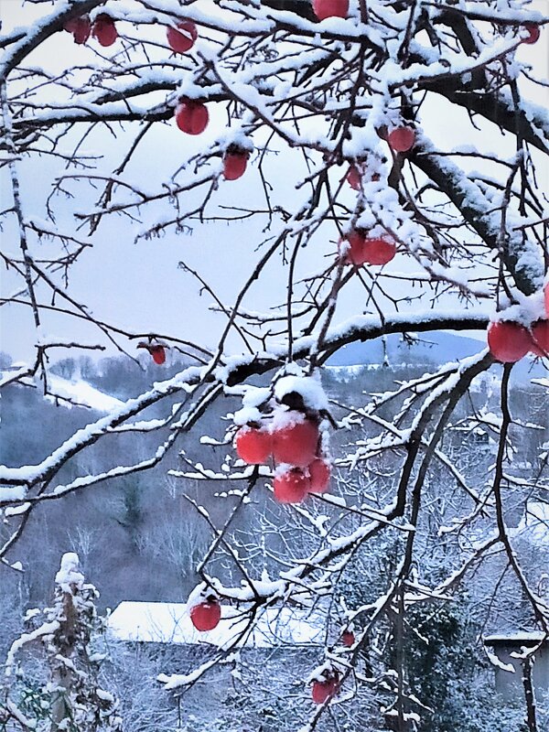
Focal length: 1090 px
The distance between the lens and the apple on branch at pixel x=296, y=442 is 1.47 metres.
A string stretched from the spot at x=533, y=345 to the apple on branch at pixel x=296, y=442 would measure 0.40 metres.
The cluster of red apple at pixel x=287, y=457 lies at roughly 1.47 metres from the camera.
